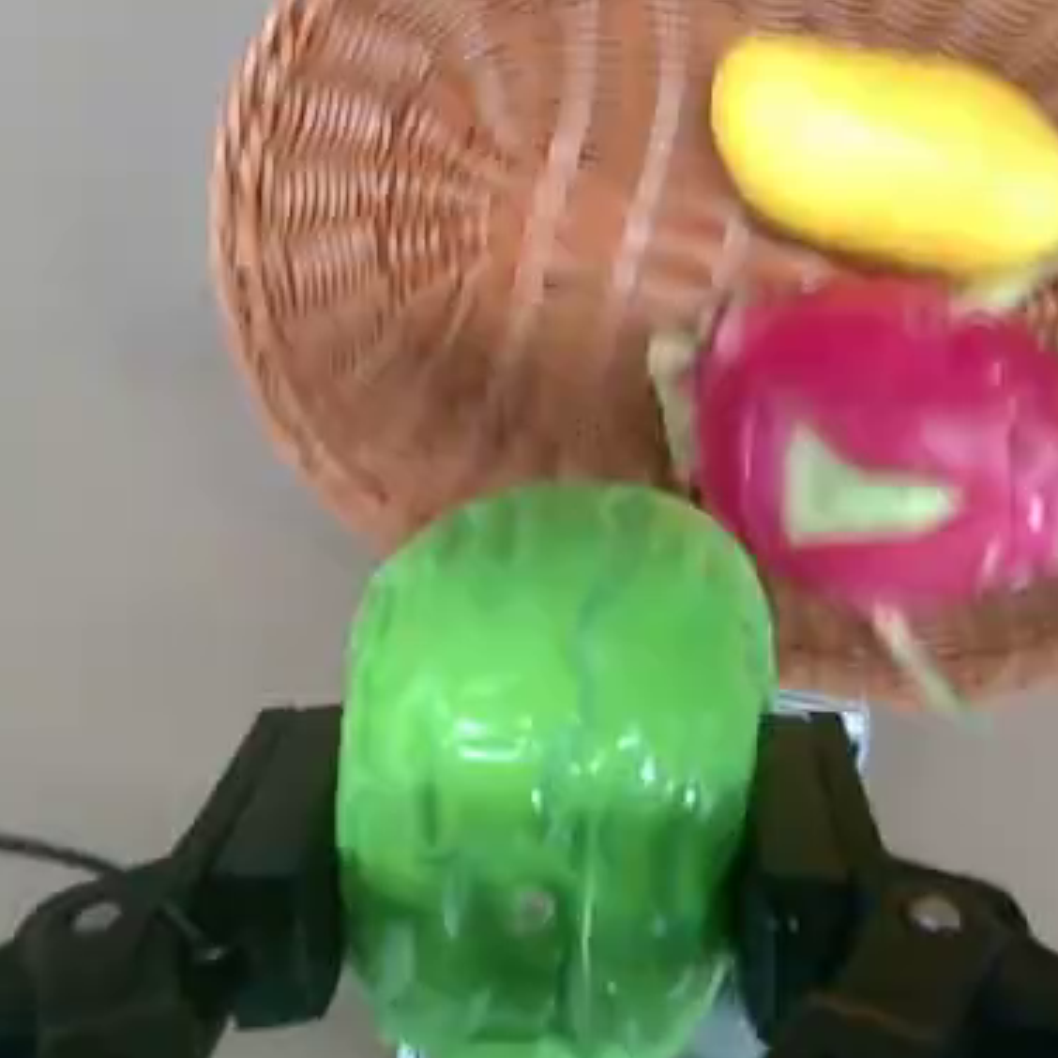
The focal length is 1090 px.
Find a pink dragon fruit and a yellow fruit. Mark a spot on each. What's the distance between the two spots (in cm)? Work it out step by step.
Pink dragon fruit: pixel (882, 431), depth ≈ 28.2 cm
Yellow fruit: pixel (907, 158), depth ≈ 32.1 cm
Gap across the image ≈ 8.1 cm
Depth gap = 32.1 - 28.2 = 3.9 cm
Distance = sqrt(gap across the image^2 + depth gap^2) = sqrt(8.1^2 + 3.9^2) = 9.0 cm
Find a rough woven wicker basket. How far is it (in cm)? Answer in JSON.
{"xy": [468, 187], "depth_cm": 38.1}
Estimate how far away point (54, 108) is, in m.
0.382
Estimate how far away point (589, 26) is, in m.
0.367
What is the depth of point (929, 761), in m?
0.425
